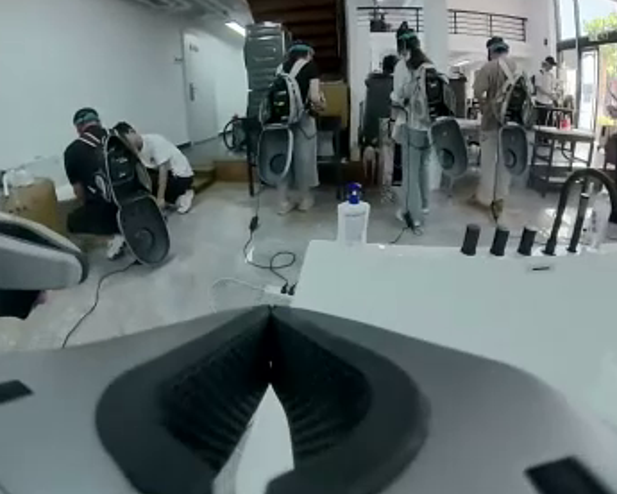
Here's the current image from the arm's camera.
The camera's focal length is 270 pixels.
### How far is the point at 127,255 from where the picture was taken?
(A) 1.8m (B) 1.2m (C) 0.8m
(A) 1.8m

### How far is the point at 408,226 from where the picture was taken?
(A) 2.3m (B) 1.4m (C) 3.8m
(A) 2.3m

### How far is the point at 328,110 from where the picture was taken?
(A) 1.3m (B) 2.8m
(B) 2.8m

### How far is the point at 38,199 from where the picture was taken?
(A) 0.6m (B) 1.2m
(B) 1.2m

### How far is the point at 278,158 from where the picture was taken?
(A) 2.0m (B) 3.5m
(A) 2.0m

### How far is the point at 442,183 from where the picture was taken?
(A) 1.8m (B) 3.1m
(B) 3.1m

